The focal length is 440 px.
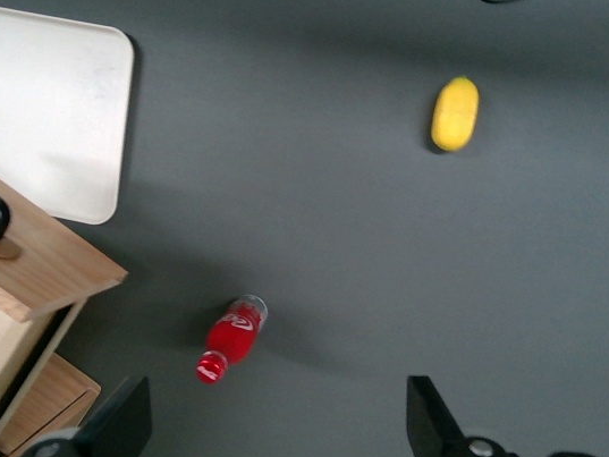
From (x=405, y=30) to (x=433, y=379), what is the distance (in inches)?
18.80

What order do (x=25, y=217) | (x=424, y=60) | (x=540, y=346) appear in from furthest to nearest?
(x=540, y=346)
(x=424, y=60)
(x=25, y=217)

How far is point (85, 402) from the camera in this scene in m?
0.628

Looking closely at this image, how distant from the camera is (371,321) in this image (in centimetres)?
61.8

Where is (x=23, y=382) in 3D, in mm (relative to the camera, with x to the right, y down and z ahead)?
(-269, 148, 410)

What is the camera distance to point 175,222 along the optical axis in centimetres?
62.0

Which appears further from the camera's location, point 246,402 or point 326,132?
point 246,402

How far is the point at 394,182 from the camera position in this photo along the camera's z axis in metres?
0.587

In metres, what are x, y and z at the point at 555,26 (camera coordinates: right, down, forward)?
(0.312, -0.251, 0.545)

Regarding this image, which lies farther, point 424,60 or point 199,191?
point 199,191

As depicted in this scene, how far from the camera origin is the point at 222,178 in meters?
0.605

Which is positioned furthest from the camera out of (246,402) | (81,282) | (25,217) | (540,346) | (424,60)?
(246,402)

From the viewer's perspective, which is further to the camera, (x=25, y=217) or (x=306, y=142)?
(x=306, y=142)

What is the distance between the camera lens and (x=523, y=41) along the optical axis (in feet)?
1.804

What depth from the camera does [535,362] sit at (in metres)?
0.608

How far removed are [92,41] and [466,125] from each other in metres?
0.505

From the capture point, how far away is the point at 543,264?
1.929ft

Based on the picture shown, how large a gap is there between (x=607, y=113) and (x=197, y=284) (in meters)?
0.589

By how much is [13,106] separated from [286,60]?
1.292 ft

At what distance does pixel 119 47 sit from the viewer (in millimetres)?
588

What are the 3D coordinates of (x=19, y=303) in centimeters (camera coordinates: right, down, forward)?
(-21.1, 5.6, 31.9)

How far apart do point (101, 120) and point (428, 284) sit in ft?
1.664

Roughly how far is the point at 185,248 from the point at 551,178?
0.506 m
